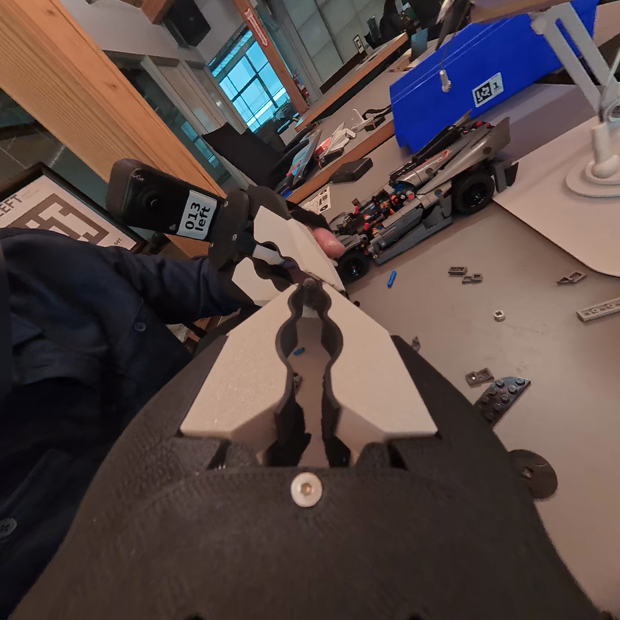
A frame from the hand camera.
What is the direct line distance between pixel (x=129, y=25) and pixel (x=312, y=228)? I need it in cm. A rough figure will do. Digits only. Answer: 519
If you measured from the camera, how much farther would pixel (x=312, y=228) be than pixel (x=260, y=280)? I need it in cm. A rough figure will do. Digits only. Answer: 3
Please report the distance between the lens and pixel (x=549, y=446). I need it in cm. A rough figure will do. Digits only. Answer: 15
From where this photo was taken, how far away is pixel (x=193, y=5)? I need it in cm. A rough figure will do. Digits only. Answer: 428
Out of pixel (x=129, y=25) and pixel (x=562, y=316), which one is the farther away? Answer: pixel (x=129, y=25)
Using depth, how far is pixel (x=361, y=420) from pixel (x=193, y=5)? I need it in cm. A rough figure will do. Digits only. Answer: 684
